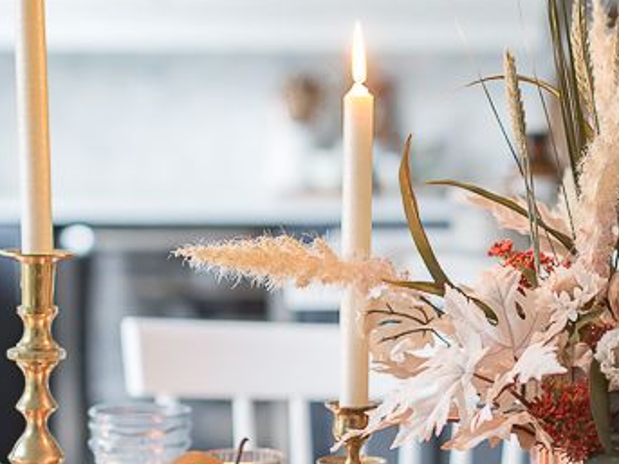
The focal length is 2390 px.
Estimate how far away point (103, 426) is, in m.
1.95
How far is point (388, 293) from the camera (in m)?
1.61
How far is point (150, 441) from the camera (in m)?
1.96
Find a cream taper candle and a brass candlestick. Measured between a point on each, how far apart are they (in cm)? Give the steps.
Cream taper candle: at (358, 222), depth ≈ 165.4 cm
Brass candlestick: at (36, 376), depth ≈ 174.1 cm
Gap across the image ≈ 26.4 cm
Depth gap = 174.1 − 165.4 = 8.7 cm
Straight-line distance = √(gap across the image² + depth gap²) = √(26.4² + 8.7²) = 27.8 cm
